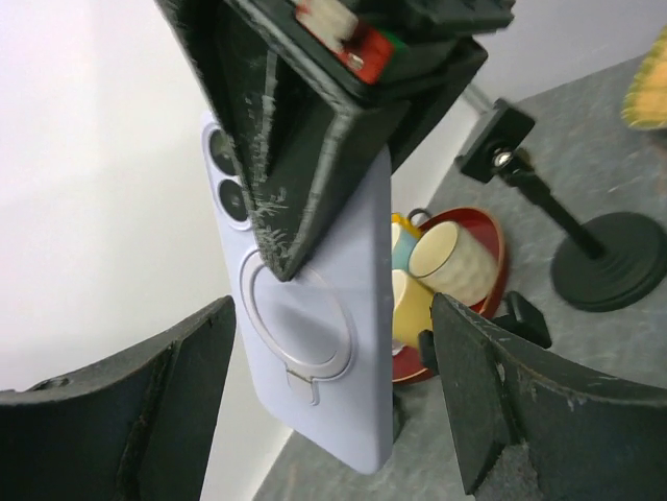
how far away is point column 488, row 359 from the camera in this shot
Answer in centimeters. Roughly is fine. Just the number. 9
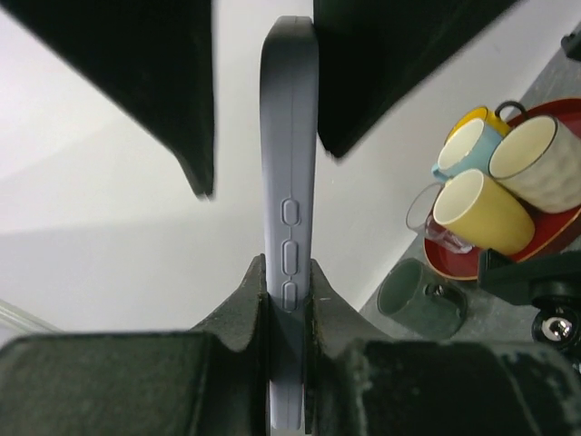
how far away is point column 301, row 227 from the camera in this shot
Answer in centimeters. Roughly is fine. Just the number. 8
